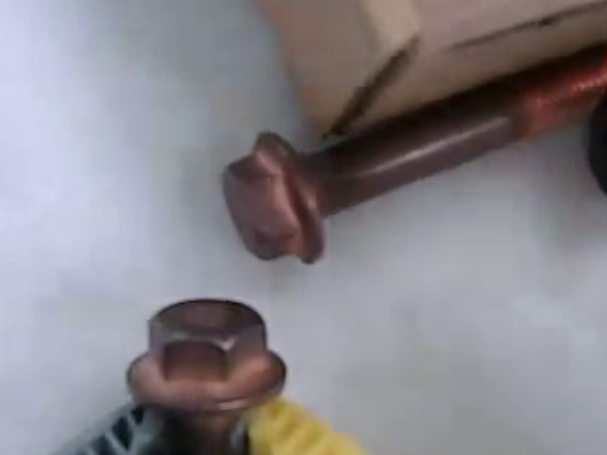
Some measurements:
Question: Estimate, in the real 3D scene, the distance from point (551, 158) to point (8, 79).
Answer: Straight line: 9.9 centimeters.

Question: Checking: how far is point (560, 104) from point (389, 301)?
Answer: They're about 4.6 centimeters apart.

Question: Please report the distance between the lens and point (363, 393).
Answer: Roughly 14.9 centimeters from the viewpoint.

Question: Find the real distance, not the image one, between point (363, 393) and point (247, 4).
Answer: That's roughly 7.3 centimeters.

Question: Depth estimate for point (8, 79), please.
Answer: Somewhere near 14.6 centimeters.

